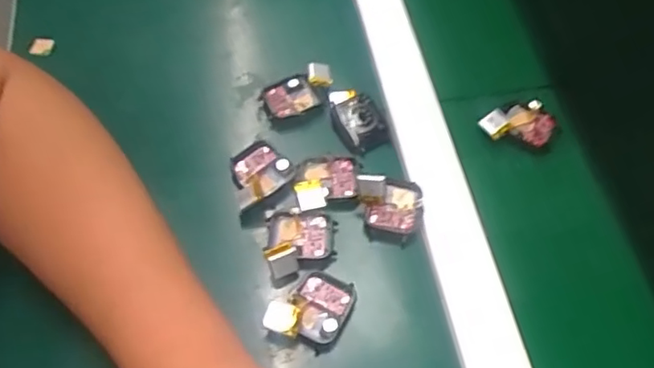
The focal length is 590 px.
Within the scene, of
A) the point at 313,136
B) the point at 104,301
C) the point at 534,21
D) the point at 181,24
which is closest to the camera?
the point at 104,301

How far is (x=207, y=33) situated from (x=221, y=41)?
26mm

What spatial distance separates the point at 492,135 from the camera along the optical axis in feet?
1.484

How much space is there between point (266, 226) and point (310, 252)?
0.133ft

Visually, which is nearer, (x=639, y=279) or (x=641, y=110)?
(x=639, y=279)

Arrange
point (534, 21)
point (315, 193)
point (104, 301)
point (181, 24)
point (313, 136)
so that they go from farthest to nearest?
point (534, 21) > point (181, 24) > point (313, 136) > point (315, 193) > point (104, 301)

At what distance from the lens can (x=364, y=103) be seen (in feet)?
1.479

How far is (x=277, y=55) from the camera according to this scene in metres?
0.737

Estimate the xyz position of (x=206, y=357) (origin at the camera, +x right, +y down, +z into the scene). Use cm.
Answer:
(-6.3, 9.1, 31.2)

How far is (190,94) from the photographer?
497 millimetres

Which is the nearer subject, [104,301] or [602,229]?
[104,301]

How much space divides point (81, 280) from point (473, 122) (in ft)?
0.982

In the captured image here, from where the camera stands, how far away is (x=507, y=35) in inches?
28.42

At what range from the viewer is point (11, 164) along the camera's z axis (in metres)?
0.354

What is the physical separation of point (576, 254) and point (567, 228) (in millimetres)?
23

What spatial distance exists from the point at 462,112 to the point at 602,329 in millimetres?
208

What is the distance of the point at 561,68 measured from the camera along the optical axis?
2.496 feet

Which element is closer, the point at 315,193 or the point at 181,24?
the point at 315,193

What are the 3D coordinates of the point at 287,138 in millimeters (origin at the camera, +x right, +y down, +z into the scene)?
(-30, -35, 455)

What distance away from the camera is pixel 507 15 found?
28.03 inches

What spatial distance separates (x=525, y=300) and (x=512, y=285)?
15mm

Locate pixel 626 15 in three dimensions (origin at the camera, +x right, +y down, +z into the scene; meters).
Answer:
(0.367, -0.207, 0.729)

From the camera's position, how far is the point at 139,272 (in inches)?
13.63
